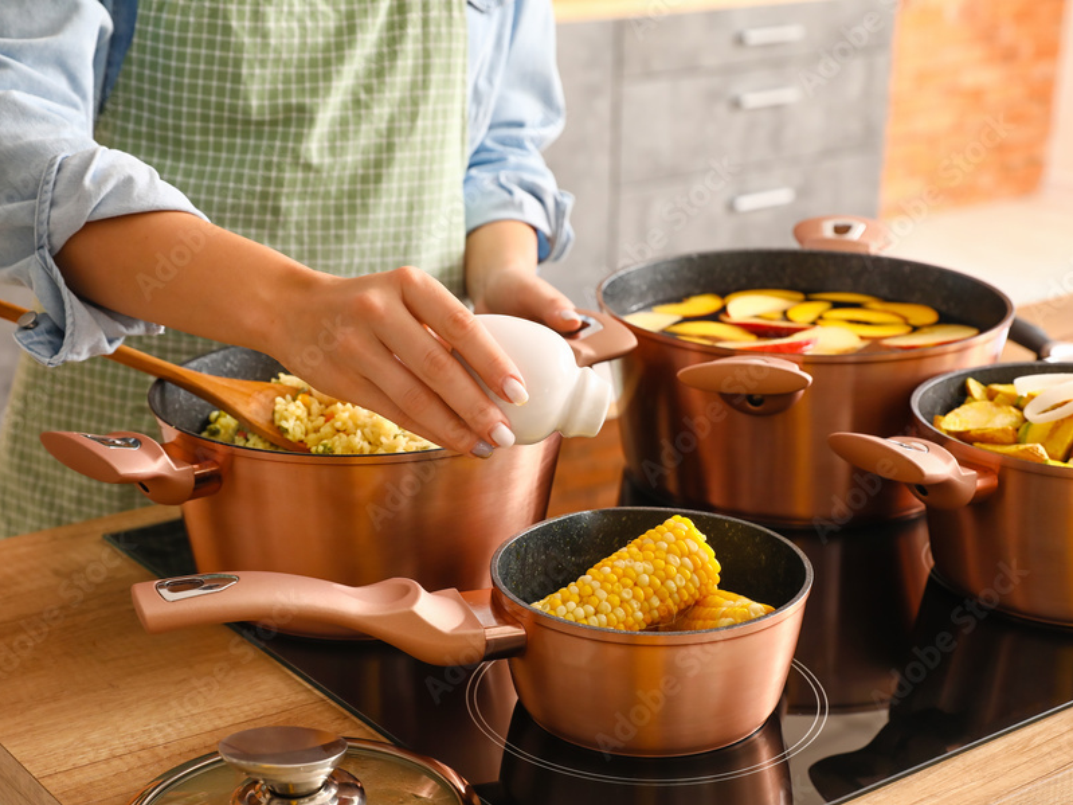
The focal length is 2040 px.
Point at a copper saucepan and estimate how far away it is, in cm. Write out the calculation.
Pixel: (551, 648)
Edges: (132, 594), (792, 648)
Apparent size = √((792 - 132)² + (648 - 594)²) = 662 px
Real size ≈ 32.4 cm
Depth = focal length × real size / apparent size = 2040 × 32.4 / 662 = 99.8 cm
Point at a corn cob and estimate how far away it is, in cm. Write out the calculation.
Pixel: (642, 581)
Edges: (539, 609), (712, 551)
Apparent size = √((712 - 539)² + (609 - 551)²) = 182 px
Real size ≈ 9.1 cm
Depth = focal length × real size / apparent size = 2040 × 9.1 / 182 = 102.0 cm
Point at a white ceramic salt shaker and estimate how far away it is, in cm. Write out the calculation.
Pixel: (548, 382)
Edges: (497, 315), (587, 434)
Apparent size = √((587 - 497)² + (434 - 315)²) = 149 px
Real size ≈ 7.8 cm
Depth = focal length × real size / apparent size = 2040 × 7.8 / 149 = 106.8 cm
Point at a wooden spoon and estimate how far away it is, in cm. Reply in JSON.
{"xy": [191, 380], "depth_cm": 115.5}
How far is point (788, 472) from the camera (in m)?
1.268
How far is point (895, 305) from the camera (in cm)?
143.2
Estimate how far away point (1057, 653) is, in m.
1.122
